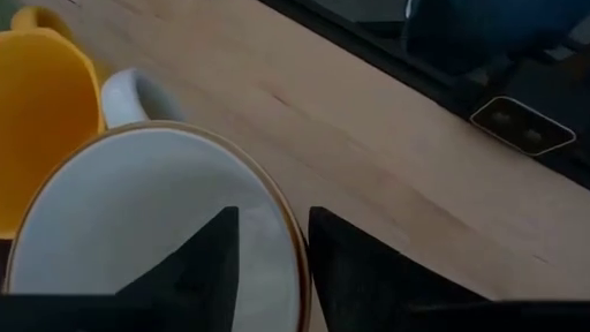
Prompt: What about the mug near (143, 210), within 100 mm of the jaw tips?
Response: Yes.

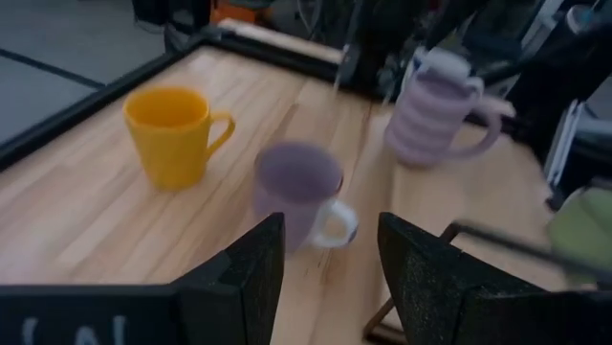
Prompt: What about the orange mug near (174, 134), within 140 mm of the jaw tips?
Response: No.

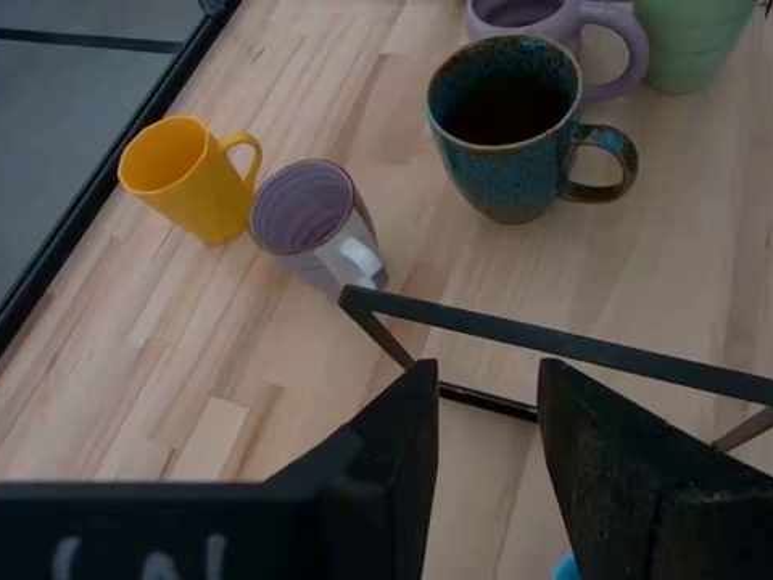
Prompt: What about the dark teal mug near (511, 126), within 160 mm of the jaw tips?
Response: No.

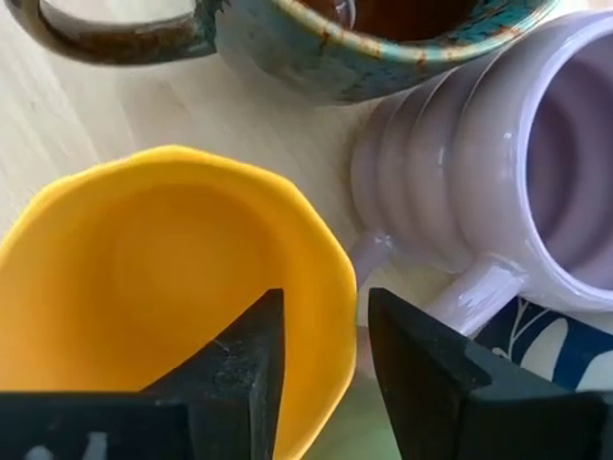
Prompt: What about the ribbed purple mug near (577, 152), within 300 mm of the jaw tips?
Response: Yes.

